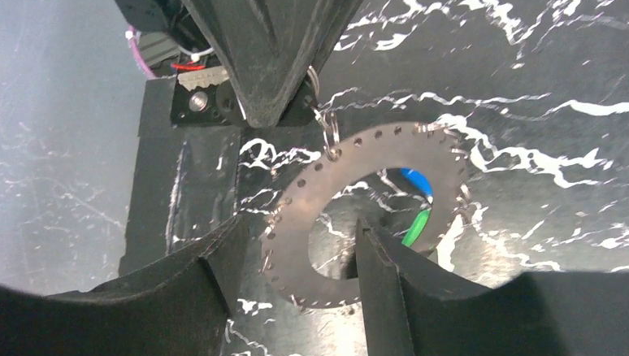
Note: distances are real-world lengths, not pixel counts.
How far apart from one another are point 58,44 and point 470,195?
51.4cm

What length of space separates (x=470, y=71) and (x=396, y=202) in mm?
119

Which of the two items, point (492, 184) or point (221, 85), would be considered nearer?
point (492, 184)

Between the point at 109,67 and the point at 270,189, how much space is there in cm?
26.2

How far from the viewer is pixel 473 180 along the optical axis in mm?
260

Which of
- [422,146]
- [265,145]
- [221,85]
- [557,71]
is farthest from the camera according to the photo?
[221,85]

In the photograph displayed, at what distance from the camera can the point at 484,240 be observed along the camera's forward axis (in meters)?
0.250

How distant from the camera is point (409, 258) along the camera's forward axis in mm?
94

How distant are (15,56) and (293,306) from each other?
504 millimetres

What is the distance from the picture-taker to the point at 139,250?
1.130 ft

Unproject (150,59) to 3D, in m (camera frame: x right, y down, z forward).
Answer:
(-0.181, -0.131, 0.390)

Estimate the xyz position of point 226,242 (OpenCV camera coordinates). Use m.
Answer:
(-0.028, 0.021, 0.112)

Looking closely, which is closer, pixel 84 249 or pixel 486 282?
pixel 486 282

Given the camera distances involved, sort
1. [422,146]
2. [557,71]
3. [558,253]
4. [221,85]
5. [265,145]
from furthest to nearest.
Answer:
[221,85] → [265,145] → [557,71] → [558,253] → [422,146]

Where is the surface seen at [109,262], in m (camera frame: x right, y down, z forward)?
(-0.207, 0.086, 0.354)

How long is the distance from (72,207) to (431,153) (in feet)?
1.256

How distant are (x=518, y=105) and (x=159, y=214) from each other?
0.328m

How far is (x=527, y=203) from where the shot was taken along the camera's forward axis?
0.246 metres

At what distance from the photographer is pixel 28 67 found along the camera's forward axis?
1.509ft

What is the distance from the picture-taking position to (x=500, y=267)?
244mm

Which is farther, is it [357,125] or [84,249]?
[84,249]

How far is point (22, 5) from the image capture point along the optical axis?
1.609 feet

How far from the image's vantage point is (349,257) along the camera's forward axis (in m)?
0.279
